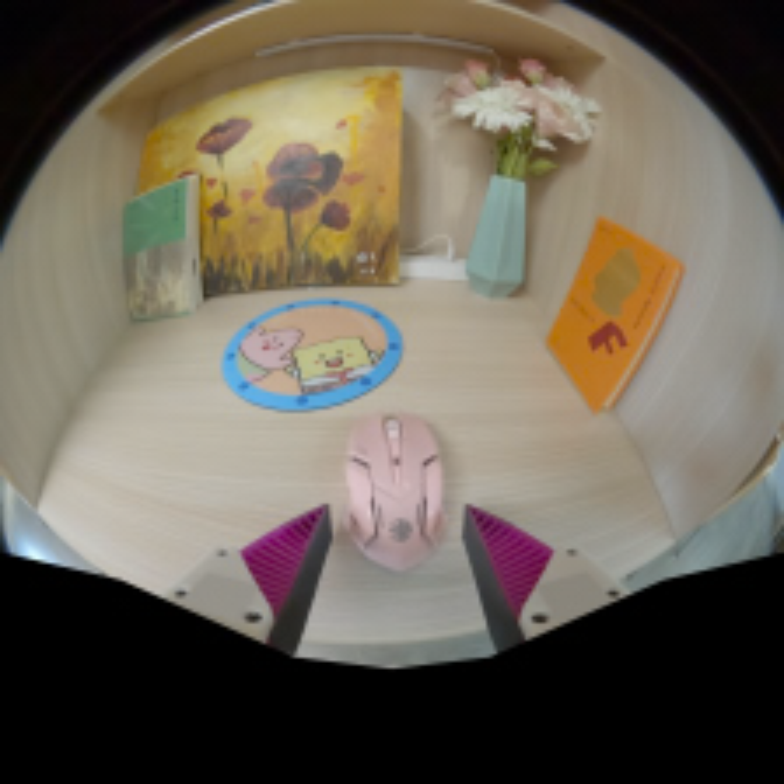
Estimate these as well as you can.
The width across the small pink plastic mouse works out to 5.5 cm.
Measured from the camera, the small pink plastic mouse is 19.1 cm away.
